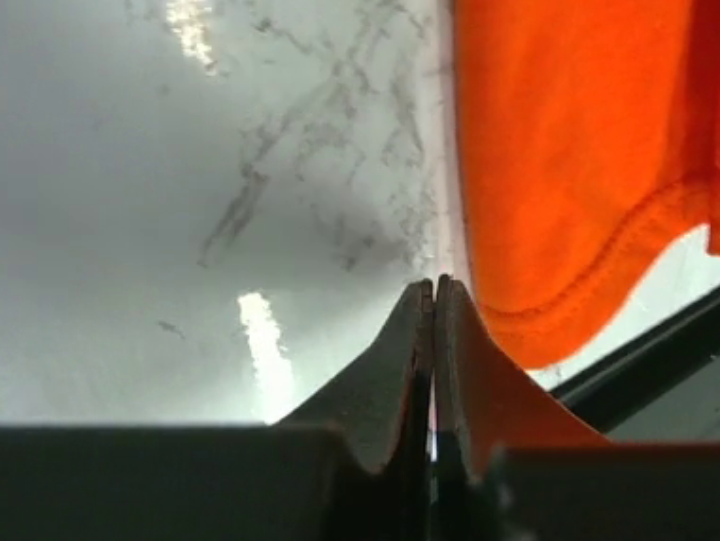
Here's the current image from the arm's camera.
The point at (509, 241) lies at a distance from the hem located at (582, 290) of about 3cm.
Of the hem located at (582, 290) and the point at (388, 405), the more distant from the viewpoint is the hem located at (582, 290).
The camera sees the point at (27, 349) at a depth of 12cm.
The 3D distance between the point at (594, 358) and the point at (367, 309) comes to 10cm.
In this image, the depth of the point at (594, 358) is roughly 22cm.
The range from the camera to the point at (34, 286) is 11cm.
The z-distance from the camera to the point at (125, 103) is 11cm.
